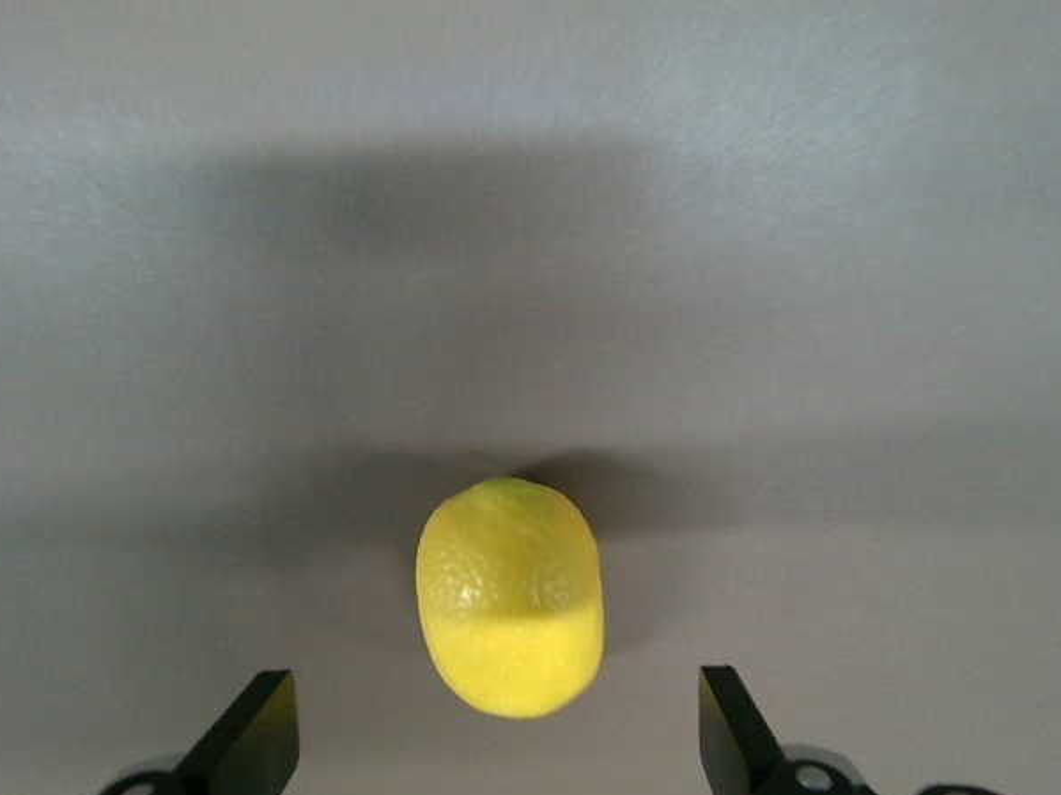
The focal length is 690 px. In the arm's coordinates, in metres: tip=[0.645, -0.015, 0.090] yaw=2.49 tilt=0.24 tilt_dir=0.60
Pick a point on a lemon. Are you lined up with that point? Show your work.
Lemon: pixel (509, 595)
Spot straight below the gripper: (519, 571)
Gap right in the picture ≈ -0.003 m
Gap up in the picture ≈ -0.006 m
Picture right, in the arm's axes = (cos(yaw), sin(yaw)) = (cos(2.49), sin(2.49)) = (-0.795, 0.606)
Picture up, in the arm's axes = (-sin(yaw), cos(yaw)) = (-0.606, -0.795)
Move = gap right * picture right + gap up * picture up = -0.003 * (-0.795, 0.606) + (-0.006) * (-0.606, -0.795) = (0.006, 0.003) m
Target = tip + move = (0.645, -0.015) + (0.006, 0.003) = (0.651, -0.012) m
Length of the move = sqrt(0.006^2 + 0.003^2) = 0.007 m
Lined up (within 0.02 m)? 0.007 < 0.02, so yes
